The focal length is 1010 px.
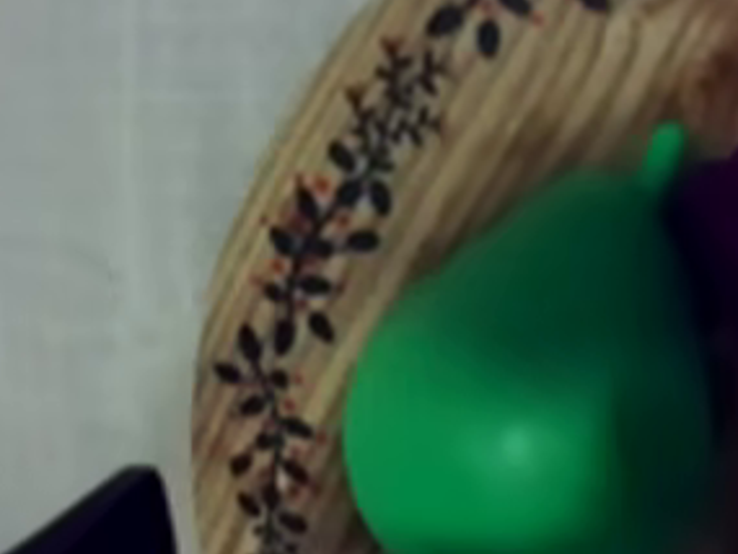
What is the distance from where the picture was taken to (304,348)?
0.241 m

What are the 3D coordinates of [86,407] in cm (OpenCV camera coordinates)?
(-8.6, 3.9, 29.5)

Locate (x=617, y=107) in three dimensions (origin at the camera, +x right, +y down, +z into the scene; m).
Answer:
(0.051, -0.035, 0.200)

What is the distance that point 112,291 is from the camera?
0.284 metres

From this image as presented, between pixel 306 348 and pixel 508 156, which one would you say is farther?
pixel 306 348

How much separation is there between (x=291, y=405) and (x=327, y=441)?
0.013 metres

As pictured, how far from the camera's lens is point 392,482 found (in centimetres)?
17.4

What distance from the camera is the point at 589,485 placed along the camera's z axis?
0.163 metres

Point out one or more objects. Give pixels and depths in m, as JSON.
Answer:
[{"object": "pear", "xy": [521, 425], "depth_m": 0.161}]

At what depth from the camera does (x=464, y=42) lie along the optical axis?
21.1 cm

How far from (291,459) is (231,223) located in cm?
6.0

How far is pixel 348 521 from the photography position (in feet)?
0.799

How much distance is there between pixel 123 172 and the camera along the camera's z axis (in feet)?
0.909

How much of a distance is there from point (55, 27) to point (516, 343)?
19.1 centimetres

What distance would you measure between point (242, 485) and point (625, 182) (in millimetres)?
126

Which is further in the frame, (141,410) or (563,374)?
(141,410)

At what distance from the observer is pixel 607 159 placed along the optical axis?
20.3 centimetres

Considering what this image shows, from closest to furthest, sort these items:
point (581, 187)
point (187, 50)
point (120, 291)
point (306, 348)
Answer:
point (581, 187) < point (306, 348) < point (187, 50) < point (120, 291)
